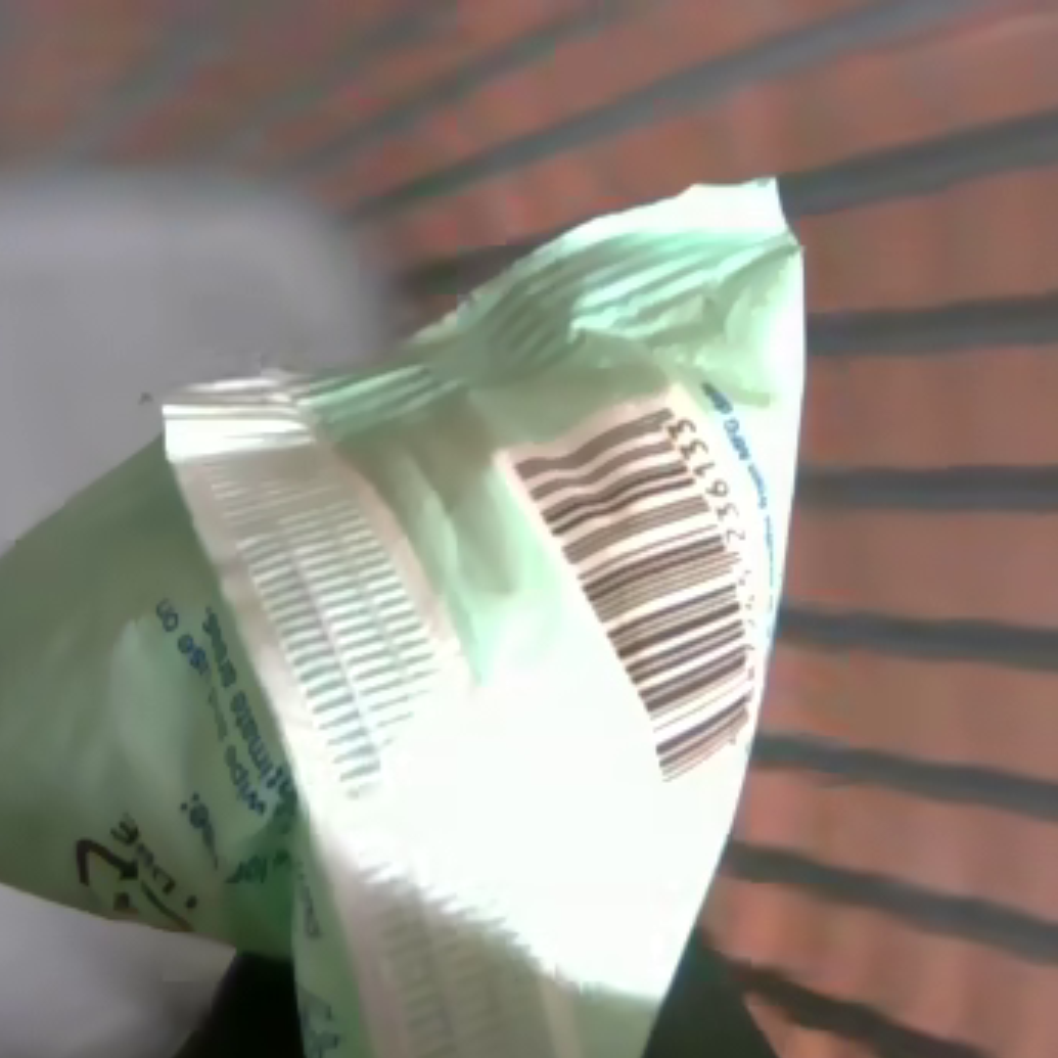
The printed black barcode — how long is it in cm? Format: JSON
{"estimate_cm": 2.5}

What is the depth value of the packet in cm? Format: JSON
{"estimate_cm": 6.3}

